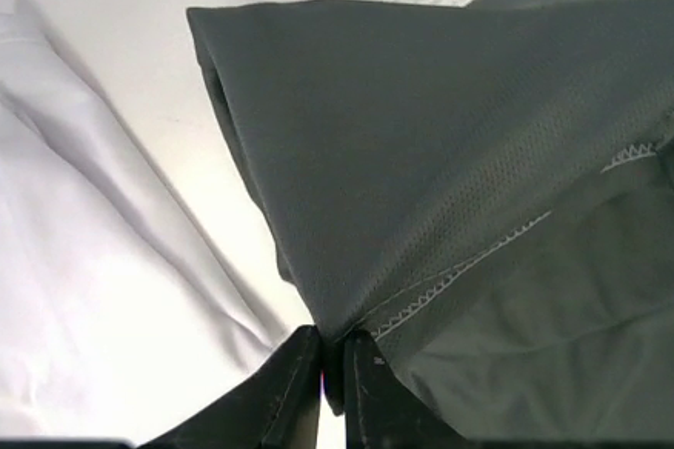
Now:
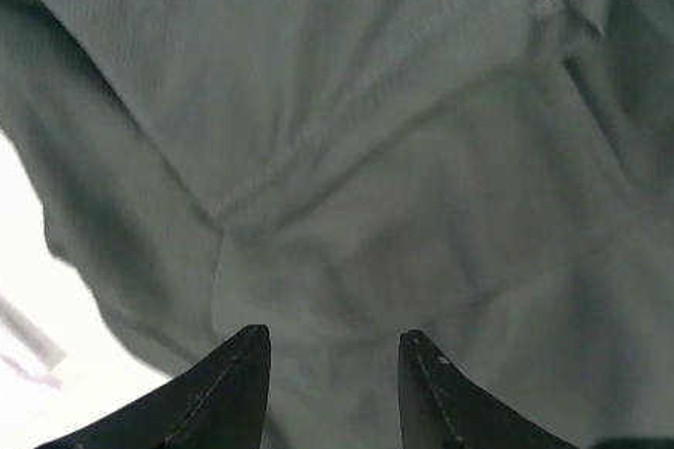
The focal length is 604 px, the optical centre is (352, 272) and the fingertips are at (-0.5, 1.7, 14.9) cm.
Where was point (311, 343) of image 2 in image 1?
[477, 355]
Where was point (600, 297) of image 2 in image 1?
out of view
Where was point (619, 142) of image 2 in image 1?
out of view
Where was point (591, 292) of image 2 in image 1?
out of view
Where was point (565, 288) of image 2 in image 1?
out of view
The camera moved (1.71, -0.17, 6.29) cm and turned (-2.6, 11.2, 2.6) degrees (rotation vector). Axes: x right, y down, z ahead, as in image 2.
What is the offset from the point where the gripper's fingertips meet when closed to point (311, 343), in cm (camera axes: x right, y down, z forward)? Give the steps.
Same point in image 1: (477, 355)
Lens distortion: small
With the camera's turn undone = (477, 355) rotated by (2.6, -11.2, -2.6) degrees = (360, 323)
Disparity in x = 360 − 311 = 49 px
Pixels from centre = 360 − 352 = 8 px
Depth = (focal length × move right − pixels from centre × move ahead) / disparity = (604 × 1.71 − 8 × 6.29) / 49 = (1032.84 − 50.32) / 49 = 982.52 / 49 = 20.1 cm
Right of the camera = (x − centre x) × depth / focal length = (311 − 352) × 20.1 / 604 = -1.4 cm
Down from the camera = (y − centre y) × depth / focal length = (343 − 272) × 20.1 / 604 = 2.4 cm
From the fingertips = (right, down, depth) − fingertips = (-1.4, 2.4, 20.1) − (-0.5, 1.7, 14.9) = (-0.9, 0.7, 5.2) cm
Between the fingers? no
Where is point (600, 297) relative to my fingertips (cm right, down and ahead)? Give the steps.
Same point in image 1: out of view, so can't triangulate
Depth by eye ≈ 18.6 cm
Right of the camera = (x − centre x) × depth / focal length = (600 − 352) × 18.6 / 604 = 7.6 cm
Down from the camera = (y − centre y) × depth / focal length = (297 − 272) × 18.6 / 604 = 0.8 cm
From the fingertips = (right, down, depth) − fingertips = (7.6, 0.8, 18.6) − (-0.5, 1.7, 14.9) = (8.1, -0.9, 3.7) cm
Between the fingers? no
